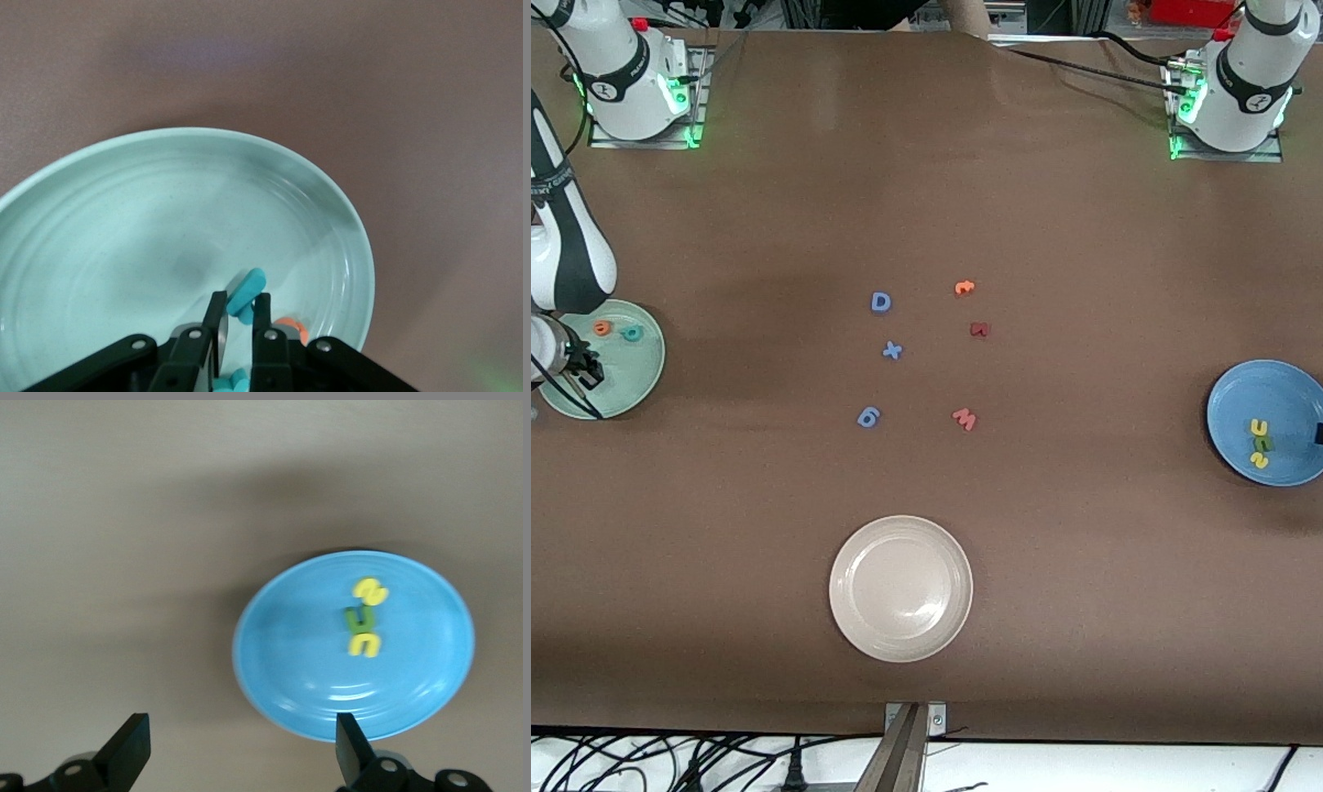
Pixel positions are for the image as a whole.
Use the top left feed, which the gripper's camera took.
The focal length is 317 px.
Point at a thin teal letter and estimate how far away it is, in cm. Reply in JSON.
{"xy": [247, 294], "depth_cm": 14.8}
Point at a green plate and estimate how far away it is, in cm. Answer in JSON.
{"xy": [97, 212], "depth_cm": 13.8}
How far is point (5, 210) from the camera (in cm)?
10.9
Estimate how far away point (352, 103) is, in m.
0.169
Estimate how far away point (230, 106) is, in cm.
14.9
